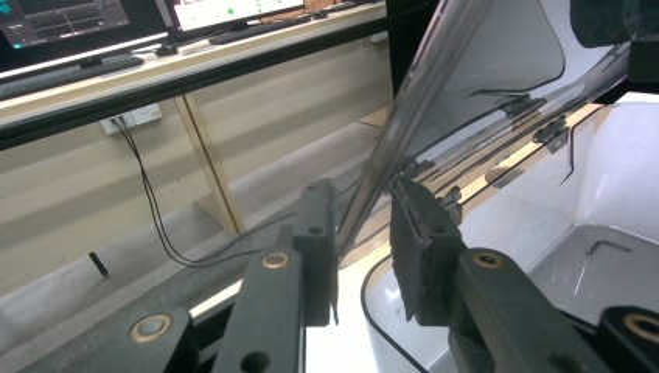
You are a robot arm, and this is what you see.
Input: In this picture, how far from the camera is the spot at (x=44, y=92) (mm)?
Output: 1011 millimeters
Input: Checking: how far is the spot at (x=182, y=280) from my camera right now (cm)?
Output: 130.0 centimeters
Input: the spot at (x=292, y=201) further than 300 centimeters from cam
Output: nope
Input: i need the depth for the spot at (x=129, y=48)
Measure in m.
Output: 1.297 meters
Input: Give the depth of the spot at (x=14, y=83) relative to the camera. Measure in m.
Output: 1.138 meters
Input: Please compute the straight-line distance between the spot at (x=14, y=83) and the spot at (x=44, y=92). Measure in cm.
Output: 25.1 centimeters
